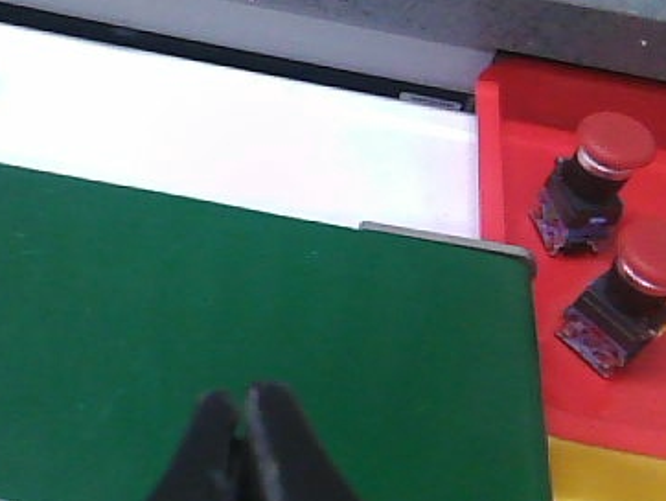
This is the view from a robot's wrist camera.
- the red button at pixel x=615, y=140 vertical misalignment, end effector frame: Down: 5.0 centimeters.
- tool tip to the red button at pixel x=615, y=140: 37.1 centimeters.
